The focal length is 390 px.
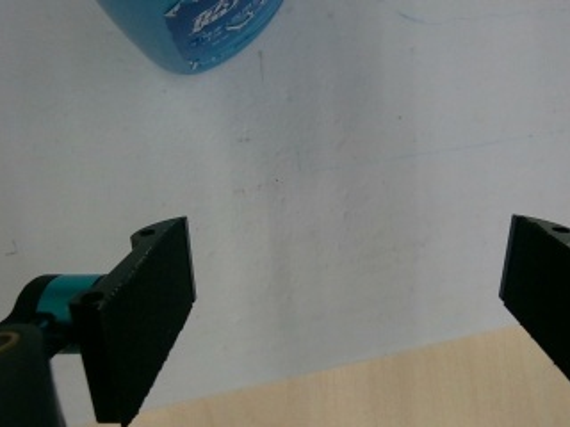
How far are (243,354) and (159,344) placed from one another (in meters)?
0.151

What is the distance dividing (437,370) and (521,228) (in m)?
0.188

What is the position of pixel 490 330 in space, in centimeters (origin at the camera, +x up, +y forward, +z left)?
(-7.7, 24.6, -13.5)

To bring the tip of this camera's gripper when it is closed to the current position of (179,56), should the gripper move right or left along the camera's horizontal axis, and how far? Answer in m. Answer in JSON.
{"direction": "left", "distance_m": 0.056}

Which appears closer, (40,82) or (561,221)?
(40,82)

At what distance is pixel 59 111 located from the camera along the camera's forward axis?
19.1 centimetres

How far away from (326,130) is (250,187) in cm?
5.2

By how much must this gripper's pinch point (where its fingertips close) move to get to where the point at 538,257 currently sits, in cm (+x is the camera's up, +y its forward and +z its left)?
(-0.4, -2.7, -4.3)

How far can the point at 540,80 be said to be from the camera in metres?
0.223

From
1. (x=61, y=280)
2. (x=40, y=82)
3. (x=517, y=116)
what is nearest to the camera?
(x=61, y=280)

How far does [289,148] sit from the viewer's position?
0.209m

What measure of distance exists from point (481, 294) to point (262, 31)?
204mm

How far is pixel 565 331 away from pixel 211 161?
169 millimetres

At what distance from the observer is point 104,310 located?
6.4 cm

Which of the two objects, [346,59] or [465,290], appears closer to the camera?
[346,59]

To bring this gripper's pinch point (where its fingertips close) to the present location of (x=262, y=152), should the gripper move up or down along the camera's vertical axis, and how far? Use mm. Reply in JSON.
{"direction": "up", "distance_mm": 39}

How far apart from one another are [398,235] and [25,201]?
0.647ft

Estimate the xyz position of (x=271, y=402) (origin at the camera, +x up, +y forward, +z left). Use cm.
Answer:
(-11.4, 23.2, 0.8)

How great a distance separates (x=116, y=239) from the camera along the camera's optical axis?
205 millimetres

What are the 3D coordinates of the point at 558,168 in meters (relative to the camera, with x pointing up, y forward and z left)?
(0.029, 0.234, -0.173)

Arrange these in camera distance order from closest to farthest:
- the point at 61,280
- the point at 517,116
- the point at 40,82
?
the point at 61,280, the point at 40,82, the point at 517,116

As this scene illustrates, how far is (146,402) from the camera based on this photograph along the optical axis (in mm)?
221

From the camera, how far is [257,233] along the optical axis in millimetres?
214

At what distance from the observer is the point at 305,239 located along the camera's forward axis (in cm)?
21.8

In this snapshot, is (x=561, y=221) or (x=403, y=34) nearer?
(x=403, y=34)

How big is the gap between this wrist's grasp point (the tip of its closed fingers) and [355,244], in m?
0.115

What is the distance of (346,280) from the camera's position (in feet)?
0.741
